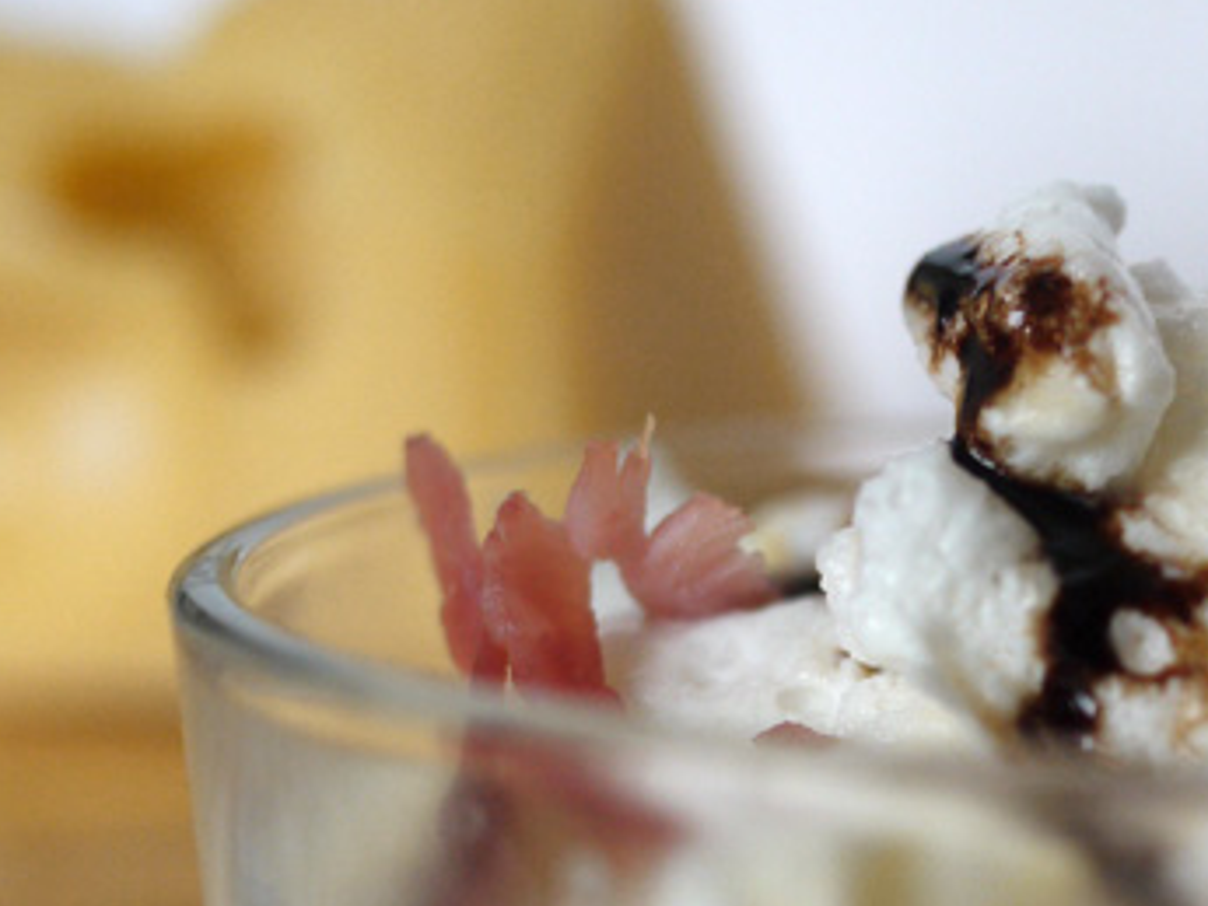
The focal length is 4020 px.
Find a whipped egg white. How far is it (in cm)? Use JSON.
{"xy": [1199, 533], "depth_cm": 17.5}
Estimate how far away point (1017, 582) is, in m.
0.17
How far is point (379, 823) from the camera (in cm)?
16.2
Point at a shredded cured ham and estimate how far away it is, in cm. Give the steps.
Position in the image: (554, 564)
Endpoints: (435, 568), (758, 561)
Size in the image = √((758 - 435)² + (568 - 561)²) = 323 px
Actual size ≈ 1.5 cm
Depth = focal length × actual size / size in the image = 4020 × 1.5 / 323 = 18.7 cm
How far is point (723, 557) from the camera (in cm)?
19.5
